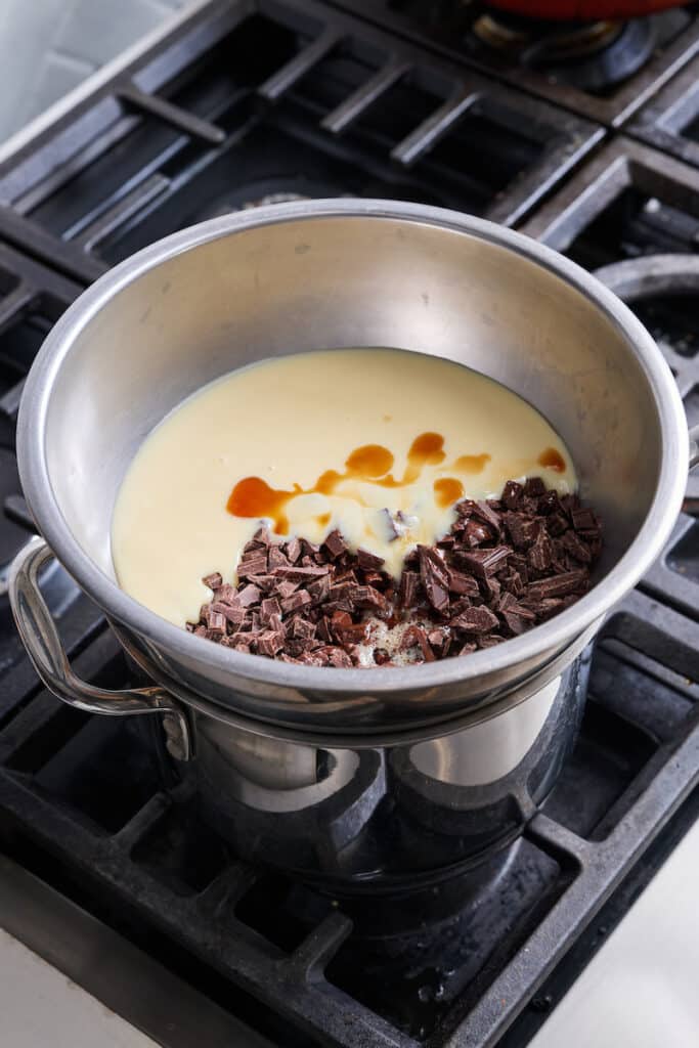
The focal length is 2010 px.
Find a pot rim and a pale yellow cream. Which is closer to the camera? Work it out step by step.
Pot rim: at (352, 675), depth ≈ 64.7 cm
Pale yellow cream: at (313, 443), depth ≈ 82.9 cm
Compare the depths: 64.7 < 82.9
Closer to the camera: pot rim
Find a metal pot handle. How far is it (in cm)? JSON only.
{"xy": [60, 667], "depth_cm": 72.4}
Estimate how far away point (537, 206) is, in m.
0.991
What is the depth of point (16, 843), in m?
0.813
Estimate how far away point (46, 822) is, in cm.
77.9
